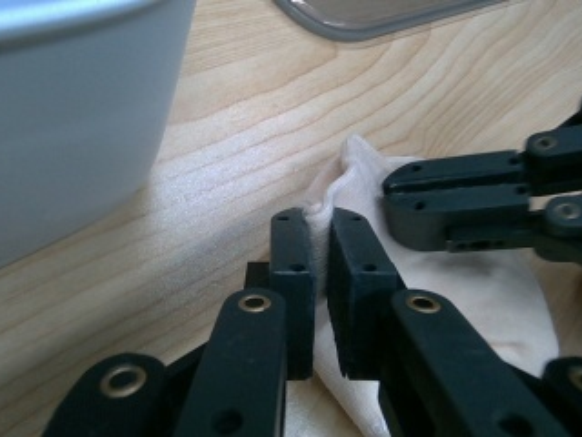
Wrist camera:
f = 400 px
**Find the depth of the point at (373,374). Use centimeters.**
Depth: 7.7 centimeters.

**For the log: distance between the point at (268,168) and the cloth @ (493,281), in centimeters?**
9.5 centimeters

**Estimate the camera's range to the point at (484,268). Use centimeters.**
Estimated at 15.2 centimeters.

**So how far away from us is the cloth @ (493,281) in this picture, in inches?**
Maybe 5.9 inches.

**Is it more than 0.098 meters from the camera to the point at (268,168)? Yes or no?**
Yes

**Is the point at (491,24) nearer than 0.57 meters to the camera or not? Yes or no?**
Yes

